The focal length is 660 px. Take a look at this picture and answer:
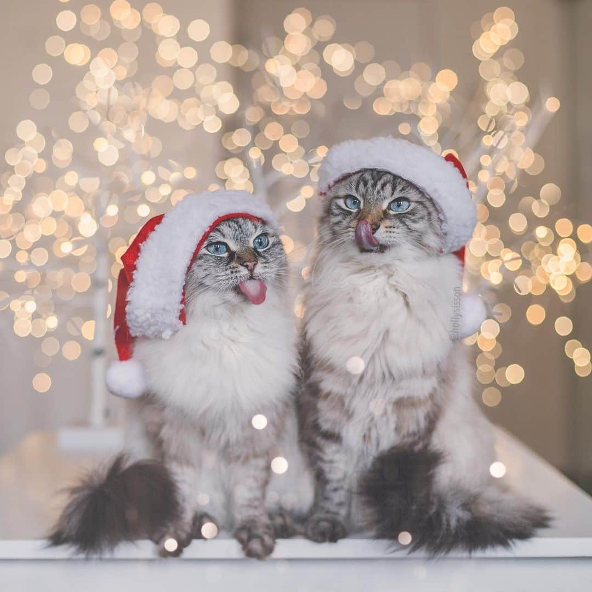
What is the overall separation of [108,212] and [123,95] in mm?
349

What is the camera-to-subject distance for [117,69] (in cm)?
170

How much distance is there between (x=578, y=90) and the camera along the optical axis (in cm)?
244

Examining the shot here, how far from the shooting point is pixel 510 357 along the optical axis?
2492mm

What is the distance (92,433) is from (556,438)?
71.0 inches

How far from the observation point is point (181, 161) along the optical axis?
210cm

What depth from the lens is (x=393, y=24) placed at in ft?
7.91

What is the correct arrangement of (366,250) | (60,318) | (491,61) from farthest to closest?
(491,61) → (60,318) → (366,250)

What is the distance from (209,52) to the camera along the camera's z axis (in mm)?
2137

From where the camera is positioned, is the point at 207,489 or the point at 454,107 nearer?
the point at 207,489

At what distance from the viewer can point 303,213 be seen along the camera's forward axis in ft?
4.61

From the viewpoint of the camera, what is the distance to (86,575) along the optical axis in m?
0.80

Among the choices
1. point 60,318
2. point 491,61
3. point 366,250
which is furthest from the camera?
point 491,61

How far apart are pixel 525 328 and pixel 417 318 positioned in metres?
1.83

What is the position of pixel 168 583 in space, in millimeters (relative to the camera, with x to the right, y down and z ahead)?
(-153, 345, 796)

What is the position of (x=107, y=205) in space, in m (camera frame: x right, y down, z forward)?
(-0.43, -0.21, 1.51)

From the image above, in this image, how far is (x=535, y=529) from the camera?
0.84m

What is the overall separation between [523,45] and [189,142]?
4.19 ft

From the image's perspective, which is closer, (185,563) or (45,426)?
(185,563)

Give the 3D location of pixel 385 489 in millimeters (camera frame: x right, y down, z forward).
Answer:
(105, 226, 777)

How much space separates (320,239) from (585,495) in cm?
58

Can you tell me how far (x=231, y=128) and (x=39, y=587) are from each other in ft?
6.08

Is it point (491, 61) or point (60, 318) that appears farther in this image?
point (491, 61)
